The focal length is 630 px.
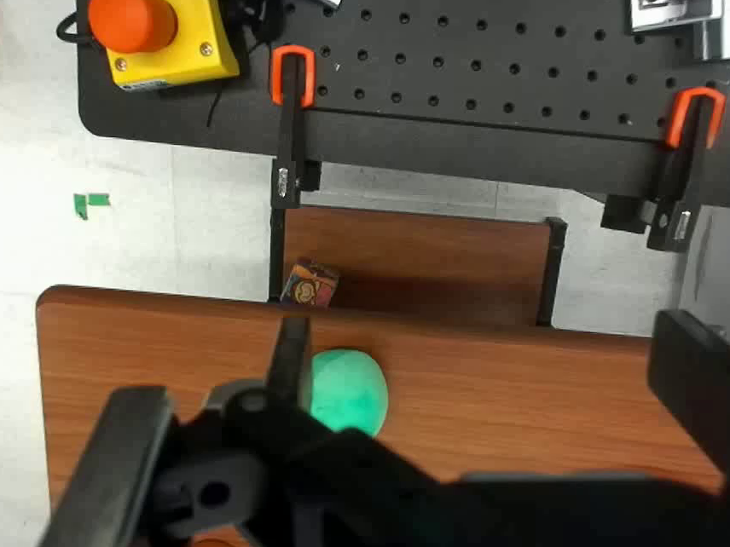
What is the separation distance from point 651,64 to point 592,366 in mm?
208

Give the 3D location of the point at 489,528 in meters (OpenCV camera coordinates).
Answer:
(0.015, 0.031, 0.075)

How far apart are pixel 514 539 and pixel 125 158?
4.160ft

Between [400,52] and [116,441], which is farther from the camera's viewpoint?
[400,52]

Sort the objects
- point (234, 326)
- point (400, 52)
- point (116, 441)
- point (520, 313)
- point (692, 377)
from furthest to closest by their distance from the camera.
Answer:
point (520, 313) > point (234, 326) > point (400, 52) > point (692, 377) > point (116, 441)

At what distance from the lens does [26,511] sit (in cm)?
148.0

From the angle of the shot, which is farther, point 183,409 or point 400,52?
point 183,409

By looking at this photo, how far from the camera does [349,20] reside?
0.421m

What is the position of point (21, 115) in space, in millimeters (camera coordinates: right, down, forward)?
(-659, -304, 1213)

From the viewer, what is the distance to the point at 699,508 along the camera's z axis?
86 millimetres

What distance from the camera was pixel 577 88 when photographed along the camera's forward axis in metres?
0.419

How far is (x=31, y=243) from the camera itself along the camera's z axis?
1287mm

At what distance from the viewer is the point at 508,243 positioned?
1062 millimetres

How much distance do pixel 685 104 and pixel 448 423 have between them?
0.897 ft

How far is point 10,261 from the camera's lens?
1304 millimetres

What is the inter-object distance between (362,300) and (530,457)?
26.01 inches

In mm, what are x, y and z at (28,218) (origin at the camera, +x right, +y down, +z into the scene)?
(-677, -111, 1273)

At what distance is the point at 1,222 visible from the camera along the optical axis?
1.280 metres

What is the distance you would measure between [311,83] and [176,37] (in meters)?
0.091

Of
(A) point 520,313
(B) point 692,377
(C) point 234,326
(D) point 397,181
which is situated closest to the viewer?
(B) point 692,377

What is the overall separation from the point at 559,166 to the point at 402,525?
0.403 metres

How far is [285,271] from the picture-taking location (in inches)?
44.10

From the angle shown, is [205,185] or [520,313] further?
[205,185]
